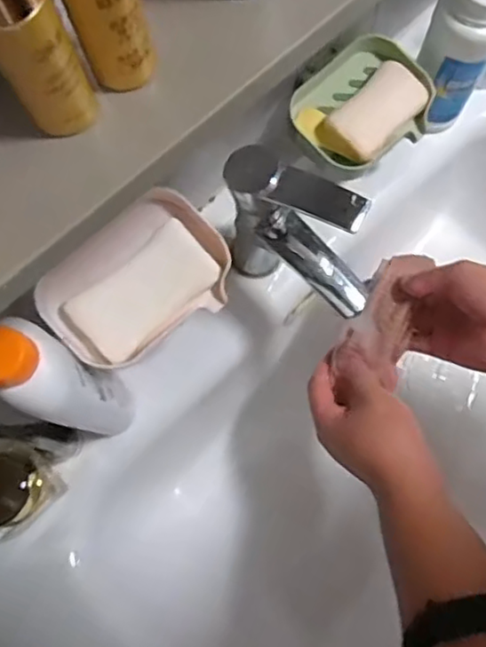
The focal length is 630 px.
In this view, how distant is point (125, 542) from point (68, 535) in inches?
2.24

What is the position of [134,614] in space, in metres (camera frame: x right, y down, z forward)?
(-0.093, 0.254, 0.589)

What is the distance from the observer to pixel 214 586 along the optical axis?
2.092ft

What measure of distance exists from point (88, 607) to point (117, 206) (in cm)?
45.7

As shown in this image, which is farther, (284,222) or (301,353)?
(301,353)

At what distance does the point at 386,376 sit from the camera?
0.565 meters

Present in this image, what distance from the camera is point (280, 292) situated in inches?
24.63

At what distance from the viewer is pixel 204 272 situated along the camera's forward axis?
1.551 feet

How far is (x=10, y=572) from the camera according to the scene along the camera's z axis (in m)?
0.564

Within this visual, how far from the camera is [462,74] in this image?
547 millimetres

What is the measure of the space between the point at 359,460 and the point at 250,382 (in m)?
0.233

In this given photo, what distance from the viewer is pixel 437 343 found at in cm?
54.7

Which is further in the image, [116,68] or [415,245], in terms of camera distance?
[415,245]

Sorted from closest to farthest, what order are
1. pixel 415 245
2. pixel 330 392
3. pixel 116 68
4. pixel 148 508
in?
pixel 116 68 → pixel 330 392 → pixel 148 508 → pixel 415 245

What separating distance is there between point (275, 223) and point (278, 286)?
130 millimetres

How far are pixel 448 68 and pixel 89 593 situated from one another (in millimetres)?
564

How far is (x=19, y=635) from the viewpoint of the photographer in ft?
1.873

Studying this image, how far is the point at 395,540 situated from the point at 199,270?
23.7cm

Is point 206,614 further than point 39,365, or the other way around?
point 206,614

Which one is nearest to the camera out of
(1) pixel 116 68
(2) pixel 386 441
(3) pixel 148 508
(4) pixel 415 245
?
(1) pixel 116 68

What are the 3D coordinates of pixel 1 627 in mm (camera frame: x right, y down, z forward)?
(-199, 250, 567)

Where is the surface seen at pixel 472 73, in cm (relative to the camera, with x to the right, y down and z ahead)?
(21.0, -23.0, 54.6)

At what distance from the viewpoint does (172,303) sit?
470 millimetres
